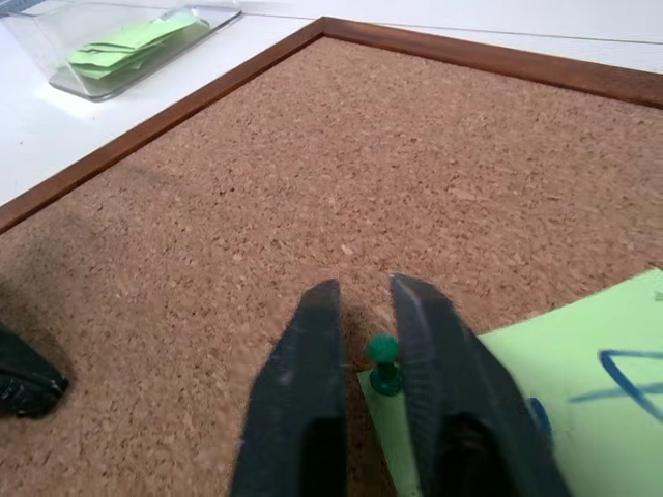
sensor-to-green pushpin seen at x=384, y=362 distance (centimeters) ... 9
camera-to-green note seen at x=539, y=373 distance (centimeters) ... 9
depth order the surface at x=114, y=236 vs the surface at x=120, y=171 - farther ... surface at x=120, y=171
the surface at x=265, y=375/the surface at x=205, y=220 farther from lens ... surface at x=205, y=220
farther of the surface at x=469, y=316 and the surface at x=27, y=244 ... surface at x=27, y=244
viewer distance to the surface at x=537, y=386 (centimeters) ... 9
